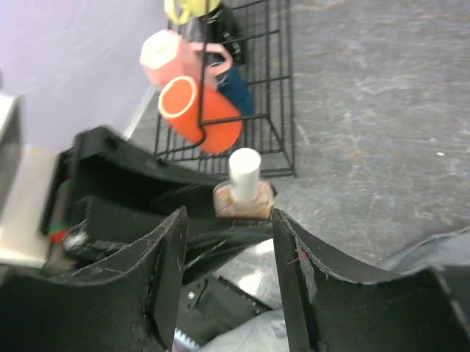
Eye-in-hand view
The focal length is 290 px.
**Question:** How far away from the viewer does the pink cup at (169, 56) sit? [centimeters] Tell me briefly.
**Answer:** The camera is separated from the pink cup at (169, 56) by 37.6 cm.

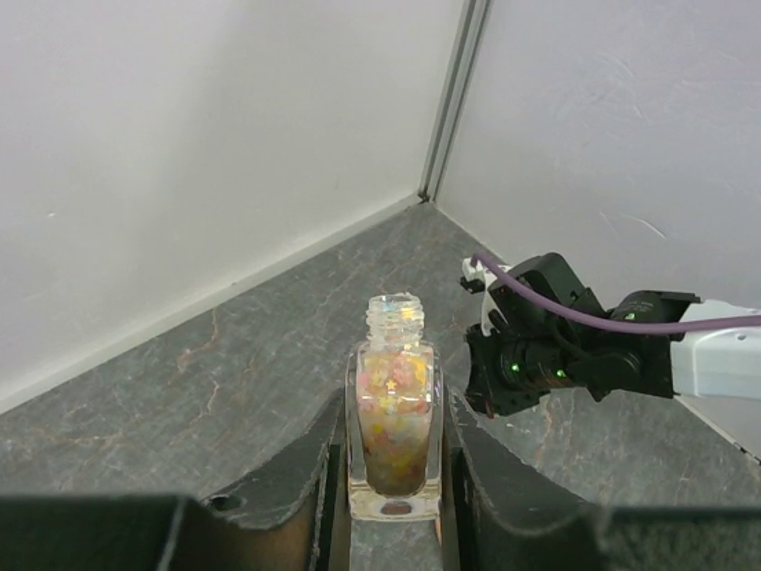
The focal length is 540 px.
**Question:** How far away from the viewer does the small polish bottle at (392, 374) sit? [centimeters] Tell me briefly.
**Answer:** The camera is separated from the small polish bottle at (392, 374) by 11.1 cm.

